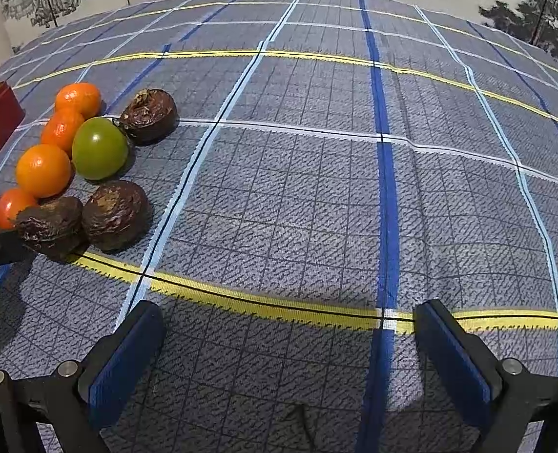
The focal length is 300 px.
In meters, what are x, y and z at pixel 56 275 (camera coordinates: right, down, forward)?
(-0.115, 0.027, 0.123)

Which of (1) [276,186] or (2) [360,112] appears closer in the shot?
(1) [276,186]

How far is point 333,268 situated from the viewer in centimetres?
12.3

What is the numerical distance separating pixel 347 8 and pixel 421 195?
36.4 centimetres

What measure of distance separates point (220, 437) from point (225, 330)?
0.140 feet

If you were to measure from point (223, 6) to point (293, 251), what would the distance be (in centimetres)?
43.0

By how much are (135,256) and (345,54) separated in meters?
0.239

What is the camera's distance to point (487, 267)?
0.384 feet

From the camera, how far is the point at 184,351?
0.105 metres

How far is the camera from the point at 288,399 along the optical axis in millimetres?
95

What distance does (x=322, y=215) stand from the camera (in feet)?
0.456

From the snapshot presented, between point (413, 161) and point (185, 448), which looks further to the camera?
point (413, 161)

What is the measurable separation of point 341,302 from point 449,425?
6.9 cm

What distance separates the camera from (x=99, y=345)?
7.4 centimetres

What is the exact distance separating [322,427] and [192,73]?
0.259 metres

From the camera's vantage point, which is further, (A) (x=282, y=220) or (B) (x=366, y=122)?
(B) (x=366, y=122)

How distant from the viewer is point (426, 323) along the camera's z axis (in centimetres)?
9.5

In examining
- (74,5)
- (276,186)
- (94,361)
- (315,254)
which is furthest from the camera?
(74,5)

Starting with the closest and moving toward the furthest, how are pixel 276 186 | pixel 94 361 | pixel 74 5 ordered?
pixel 94 361 < pixel 276 186 < pixel 74 5

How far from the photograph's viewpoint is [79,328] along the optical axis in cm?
10.9

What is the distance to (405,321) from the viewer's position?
0.353 ft

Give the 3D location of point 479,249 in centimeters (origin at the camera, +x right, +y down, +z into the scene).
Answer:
(9.7, 1.2, 12.2)

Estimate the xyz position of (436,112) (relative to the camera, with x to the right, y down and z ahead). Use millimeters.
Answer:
(115, -83, 187)
